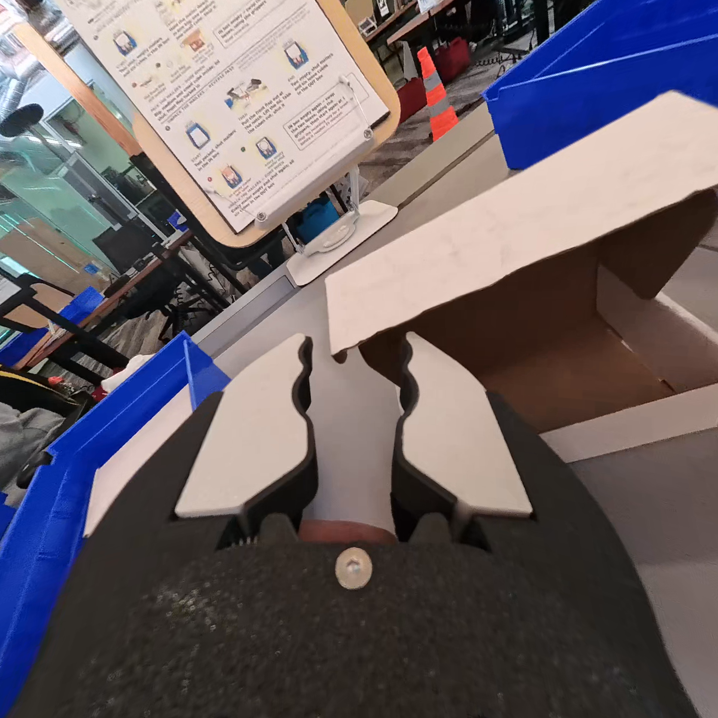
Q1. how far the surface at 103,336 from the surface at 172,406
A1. About 584.4 centimeters.

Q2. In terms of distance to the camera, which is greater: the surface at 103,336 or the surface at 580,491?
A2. The surface at 103,336 is more distant.

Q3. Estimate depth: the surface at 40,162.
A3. The depth is 435.2 centimeters.

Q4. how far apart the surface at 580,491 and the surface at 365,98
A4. 54.6 centimeters

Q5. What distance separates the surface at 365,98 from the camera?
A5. Somewhere near 43.2 centimeters.

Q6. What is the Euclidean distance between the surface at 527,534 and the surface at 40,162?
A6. About 693.7 centimeters, straight-line.

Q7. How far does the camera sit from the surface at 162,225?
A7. Its depth is about 385.2 centimeters.

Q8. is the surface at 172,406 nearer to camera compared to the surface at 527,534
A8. No.

